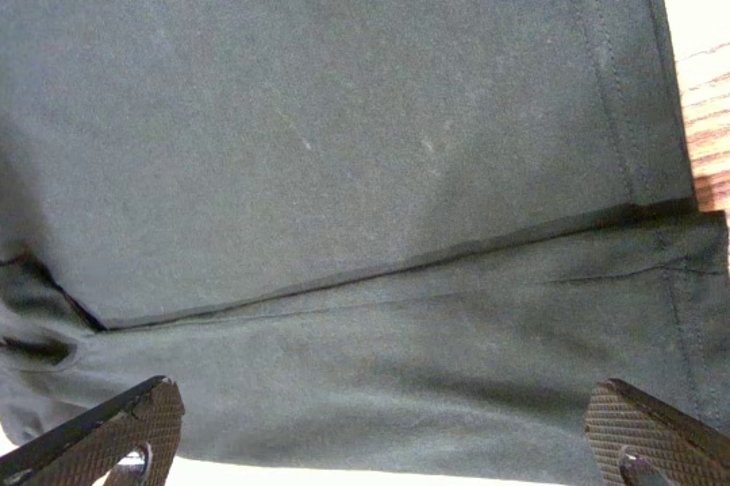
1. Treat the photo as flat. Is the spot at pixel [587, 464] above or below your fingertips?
Below.
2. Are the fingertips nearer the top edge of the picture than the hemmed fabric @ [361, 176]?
No.
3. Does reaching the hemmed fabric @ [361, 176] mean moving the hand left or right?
Left.
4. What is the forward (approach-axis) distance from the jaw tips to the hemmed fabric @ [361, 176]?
Around 0.120 m.
